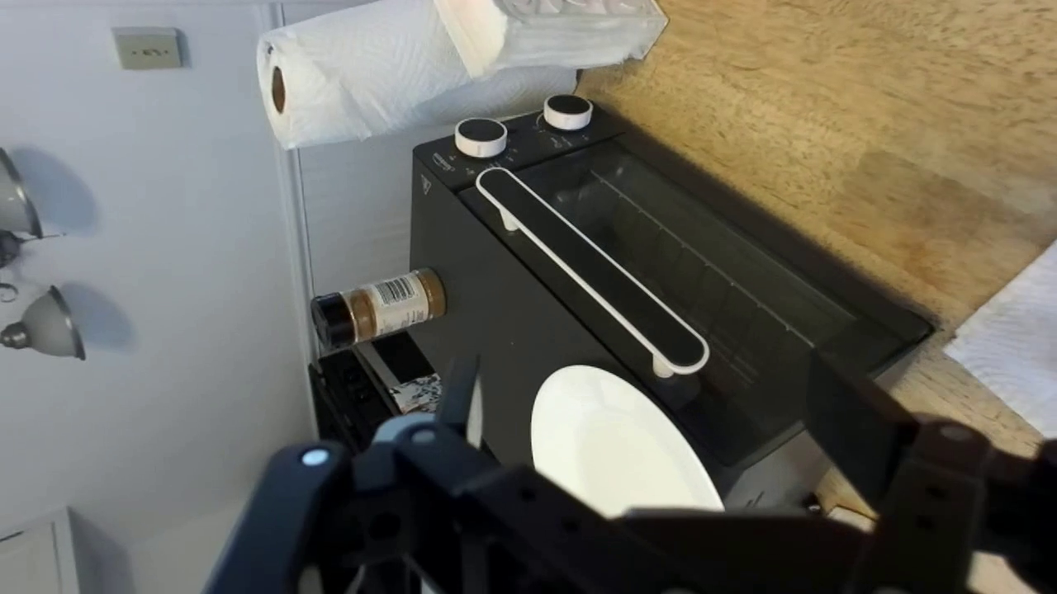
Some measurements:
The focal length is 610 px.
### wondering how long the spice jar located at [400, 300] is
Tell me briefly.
Somewhere around 4.1 in.

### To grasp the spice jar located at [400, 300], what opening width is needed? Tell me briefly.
Somewhere near 1.7 in.

